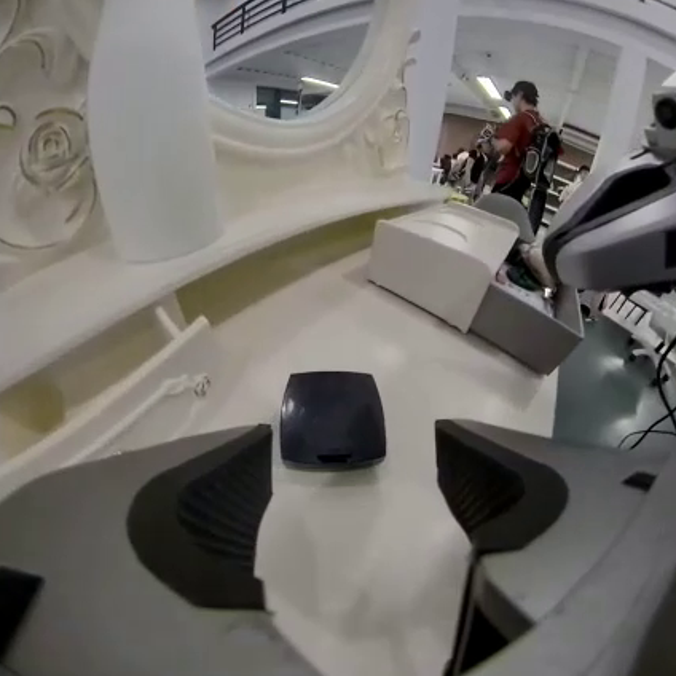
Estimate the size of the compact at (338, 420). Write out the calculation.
Actual size: about 6.7 cm
Opposite edges: (279, 420), (385, 420)
Apparent size = 385 - 279 = 106 px
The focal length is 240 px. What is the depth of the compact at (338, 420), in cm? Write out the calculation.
Depth = focal length * actual size / apparent size = 240 * 6.7 / 106 = 15.2 cm
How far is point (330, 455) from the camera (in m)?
0.127
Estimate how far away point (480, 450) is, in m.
0.063
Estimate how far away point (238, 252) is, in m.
0.176
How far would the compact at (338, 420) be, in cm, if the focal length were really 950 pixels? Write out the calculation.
Depth = focal length * actual size / apparent size = 950 * 6.7 / 106 = 60.0 cm
